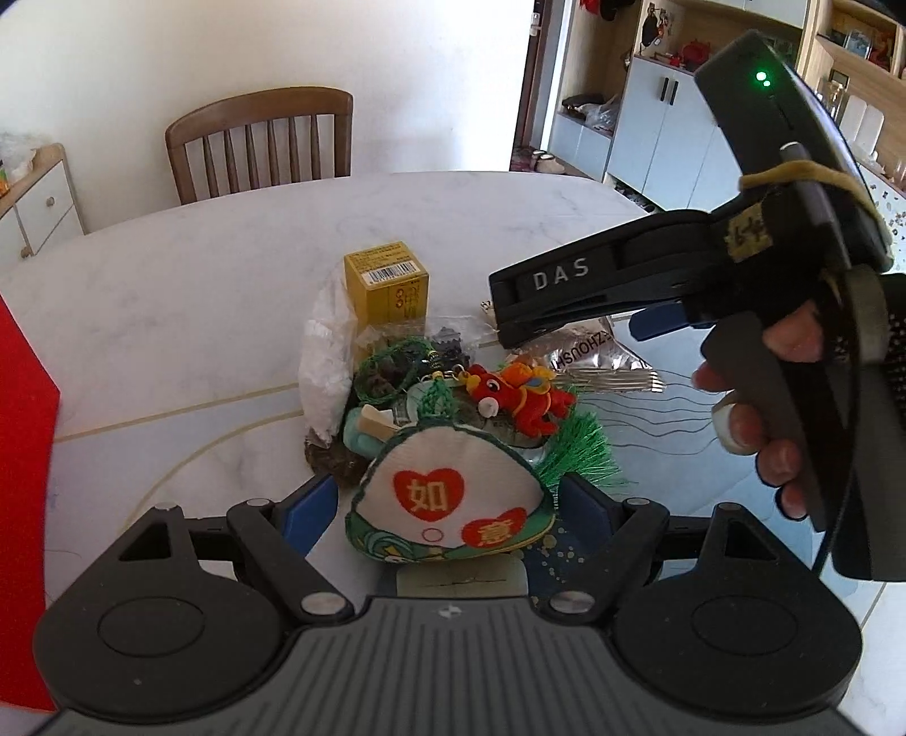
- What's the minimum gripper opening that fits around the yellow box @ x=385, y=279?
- Approx. 4 centimeters
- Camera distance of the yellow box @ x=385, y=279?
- Approx. 18 centimeters
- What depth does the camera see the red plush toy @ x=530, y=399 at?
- Approx. 19 centimeters
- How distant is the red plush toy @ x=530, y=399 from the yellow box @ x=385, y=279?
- Approx. 8 centimeters
